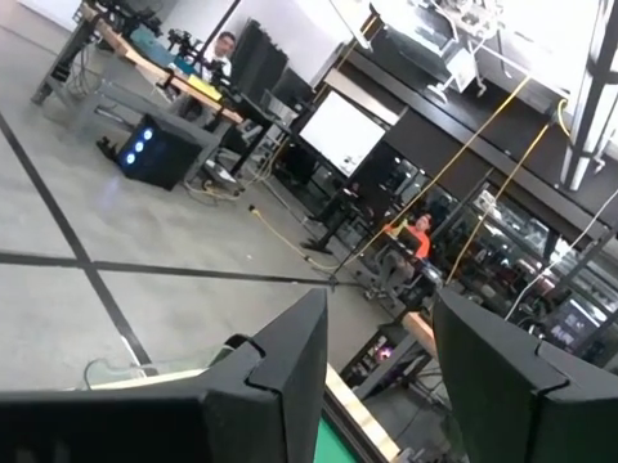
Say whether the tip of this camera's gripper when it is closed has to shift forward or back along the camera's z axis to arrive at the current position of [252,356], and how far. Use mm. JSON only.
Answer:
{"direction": "back", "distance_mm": 39}

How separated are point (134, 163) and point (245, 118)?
1.29 metres

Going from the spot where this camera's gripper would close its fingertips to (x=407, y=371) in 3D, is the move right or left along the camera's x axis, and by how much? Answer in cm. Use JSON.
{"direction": "right", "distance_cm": 69.5}

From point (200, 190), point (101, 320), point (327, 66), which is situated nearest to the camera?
point (101, 320)

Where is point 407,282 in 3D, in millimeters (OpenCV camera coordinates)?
(1162, 598, 4818)

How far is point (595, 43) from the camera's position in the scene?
176.3 centimetres

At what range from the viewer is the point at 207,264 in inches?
121.56

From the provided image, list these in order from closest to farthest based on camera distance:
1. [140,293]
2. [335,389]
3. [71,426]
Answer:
[71,426] < [335,389] < [140,293]

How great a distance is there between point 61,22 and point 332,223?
396.7cm

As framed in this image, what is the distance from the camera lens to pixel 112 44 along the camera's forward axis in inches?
115.95

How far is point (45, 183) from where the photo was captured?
2.60m

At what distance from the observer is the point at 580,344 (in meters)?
3.04

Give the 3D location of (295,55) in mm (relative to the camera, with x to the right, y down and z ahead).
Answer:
(-163, -2244, 5363)

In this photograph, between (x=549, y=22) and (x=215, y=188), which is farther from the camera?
(x=215, y=188)

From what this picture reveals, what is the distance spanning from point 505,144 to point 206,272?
3.78m

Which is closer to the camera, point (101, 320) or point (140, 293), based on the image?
point (101, 320)

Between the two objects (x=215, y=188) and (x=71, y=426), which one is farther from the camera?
(x=215, y=188)

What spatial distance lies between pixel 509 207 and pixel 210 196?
10.978 feet

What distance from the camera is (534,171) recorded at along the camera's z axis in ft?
15.21

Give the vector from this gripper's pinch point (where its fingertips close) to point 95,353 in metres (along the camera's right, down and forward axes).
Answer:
(-0.899, 0.486, 1.682)

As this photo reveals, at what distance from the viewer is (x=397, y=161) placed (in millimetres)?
5141

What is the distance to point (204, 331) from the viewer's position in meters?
2.39

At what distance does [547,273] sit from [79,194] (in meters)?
4.48

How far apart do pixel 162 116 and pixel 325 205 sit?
9.434ft

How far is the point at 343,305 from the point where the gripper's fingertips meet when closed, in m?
4.24

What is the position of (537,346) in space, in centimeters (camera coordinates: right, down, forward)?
(4.0, 2.0, 6.9)

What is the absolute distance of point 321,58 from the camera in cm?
547.6
